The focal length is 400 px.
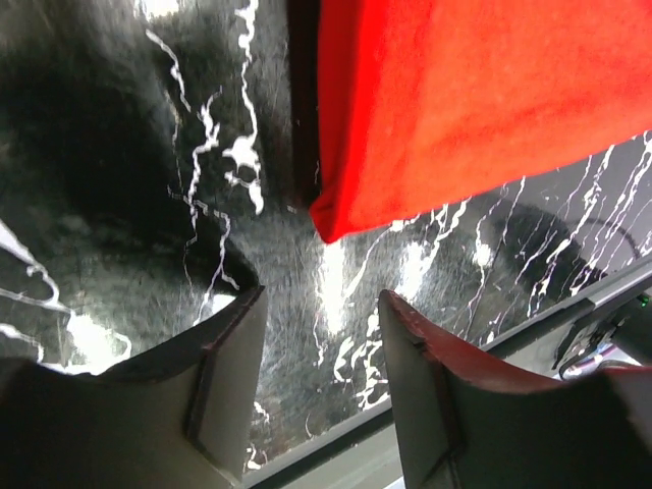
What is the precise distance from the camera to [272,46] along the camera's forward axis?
0.104m

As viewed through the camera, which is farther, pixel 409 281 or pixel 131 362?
pixel 409 281

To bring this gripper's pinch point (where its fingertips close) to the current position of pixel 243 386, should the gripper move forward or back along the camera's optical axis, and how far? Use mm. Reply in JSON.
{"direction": "back", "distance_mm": 38}

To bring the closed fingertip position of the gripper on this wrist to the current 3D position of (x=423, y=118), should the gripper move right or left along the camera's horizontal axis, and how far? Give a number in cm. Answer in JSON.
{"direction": "right", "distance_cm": 3.3}

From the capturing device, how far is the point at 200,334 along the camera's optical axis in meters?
0.096

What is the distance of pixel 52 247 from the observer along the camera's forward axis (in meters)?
0.104

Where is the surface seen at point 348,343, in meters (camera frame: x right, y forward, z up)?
(0.011, 0.205, -0.049)

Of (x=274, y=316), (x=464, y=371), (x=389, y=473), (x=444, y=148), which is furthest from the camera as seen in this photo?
(x=389, y=473)

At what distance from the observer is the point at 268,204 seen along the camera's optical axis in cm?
13.1

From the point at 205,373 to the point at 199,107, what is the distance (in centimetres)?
6.7

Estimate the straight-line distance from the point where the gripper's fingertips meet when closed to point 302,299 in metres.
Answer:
0.019

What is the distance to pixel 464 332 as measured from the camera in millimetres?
271

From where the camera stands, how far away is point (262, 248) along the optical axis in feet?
0.460

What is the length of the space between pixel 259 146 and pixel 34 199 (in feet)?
0.193

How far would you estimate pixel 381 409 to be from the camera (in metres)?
0.277

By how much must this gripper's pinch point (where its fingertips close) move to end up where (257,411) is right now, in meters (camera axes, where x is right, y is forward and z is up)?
(-0.033, 0.048, -0.062)

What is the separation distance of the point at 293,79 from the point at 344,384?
0.564ft

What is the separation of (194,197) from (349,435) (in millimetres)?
226

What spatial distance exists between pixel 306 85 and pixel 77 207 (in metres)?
0.070

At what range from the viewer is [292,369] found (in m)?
0.192

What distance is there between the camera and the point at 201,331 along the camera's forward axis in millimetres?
99

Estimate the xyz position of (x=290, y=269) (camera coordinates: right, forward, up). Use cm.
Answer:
(-1.4, 15.4, -0.8)

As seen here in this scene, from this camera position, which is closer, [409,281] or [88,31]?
[88,31]

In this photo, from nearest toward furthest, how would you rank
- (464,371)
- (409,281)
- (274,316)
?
1. (464,371)
2. (274,316)
3. (409,281)

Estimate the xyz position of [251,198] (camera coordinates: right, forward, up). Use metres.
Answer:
(-0.024, 0.127, 0.016)

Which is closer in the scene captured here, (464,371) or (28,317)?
(464,371)

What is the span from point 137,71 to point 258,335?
0.273 feet
